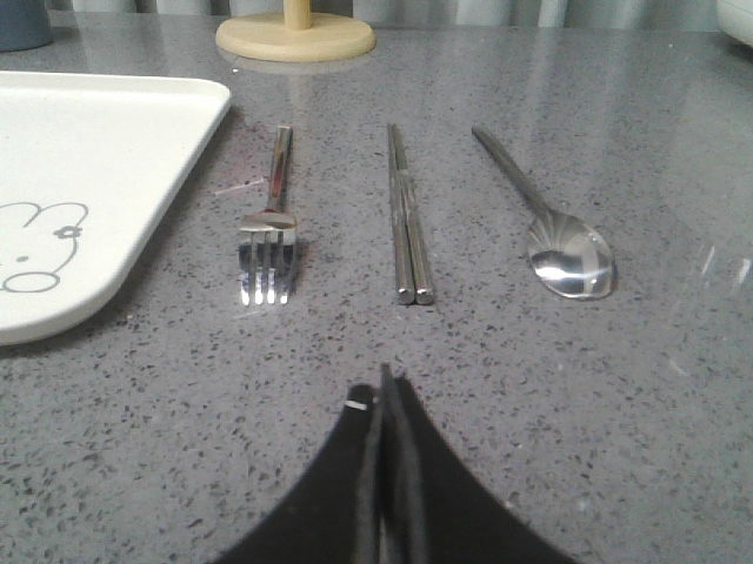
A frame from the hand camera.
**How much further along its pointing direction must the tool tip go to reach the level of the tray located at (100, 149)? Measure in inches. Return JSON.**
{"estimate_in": 9.3}

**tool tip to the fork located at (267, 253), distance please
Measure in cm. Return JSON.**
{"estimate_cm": 12.8}

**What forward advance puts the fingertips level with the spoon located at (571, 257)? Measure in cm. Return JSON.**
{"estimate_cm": 14.3}

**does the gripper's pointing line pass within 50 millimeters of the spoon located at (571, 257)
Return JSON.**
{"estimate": false}

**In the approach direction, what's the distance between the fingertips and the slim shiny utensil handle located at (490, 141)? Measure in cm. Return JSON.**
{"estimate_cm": 26.5}

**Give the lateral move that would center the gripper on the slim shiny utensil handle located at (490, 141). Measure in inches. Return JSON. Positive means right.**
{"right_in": 2.6}

